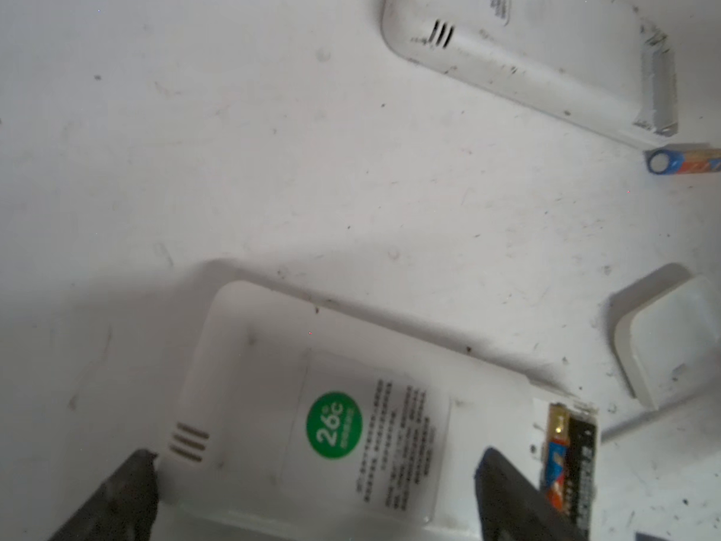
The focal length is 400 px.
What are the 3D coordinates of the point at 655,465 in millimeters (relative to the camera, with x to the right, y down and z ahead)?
(105, 65, 164)

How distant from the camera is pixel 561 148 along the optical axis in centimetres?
16.8

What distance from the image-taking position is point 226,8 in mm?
123

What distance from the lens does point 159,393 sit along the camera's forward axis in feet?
0.346

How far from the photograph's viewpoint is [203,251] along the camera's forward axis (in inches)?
4.43

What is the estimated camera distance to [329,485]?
10.3 centimetres

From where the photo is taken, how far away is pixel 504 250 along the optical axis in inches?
5.92

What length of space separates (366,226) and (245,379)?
59mm

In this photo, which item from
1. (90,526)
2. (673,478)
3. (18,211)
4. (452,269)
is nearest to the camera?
(90,526)

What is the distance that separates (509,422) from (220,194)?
4.13 inches

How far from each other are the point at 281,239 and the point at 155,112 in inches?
2.07

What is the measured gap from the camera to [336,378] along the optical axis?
0.108 metres

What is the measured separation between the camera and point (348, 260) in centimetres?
12.8

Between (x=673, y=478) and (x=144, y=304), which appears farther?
(x=673, y=478)

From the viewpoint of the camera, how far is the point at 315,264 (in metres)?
0.124

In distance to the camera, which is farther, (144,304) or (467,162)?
(467,162)

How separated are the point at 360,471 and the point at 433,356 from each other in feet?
0.116

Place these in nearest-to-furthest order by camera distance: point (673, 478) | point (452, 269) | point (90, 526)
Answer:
1. point (90, 526)
2. point (452, 269)
3. point (673, 478)

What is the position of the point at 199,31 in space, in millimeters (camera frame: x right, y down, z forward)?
(-52, -72, 119)

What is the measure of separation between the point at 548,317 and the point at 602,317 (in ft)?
0.082

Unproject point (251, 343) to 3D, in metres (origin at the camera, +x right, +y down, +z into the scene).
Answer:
(-0.029, 0.017, 0.103)

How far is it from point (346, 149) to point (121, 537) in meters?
0.111

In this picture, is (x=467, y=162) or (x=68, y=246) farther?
(x=467, y=162)
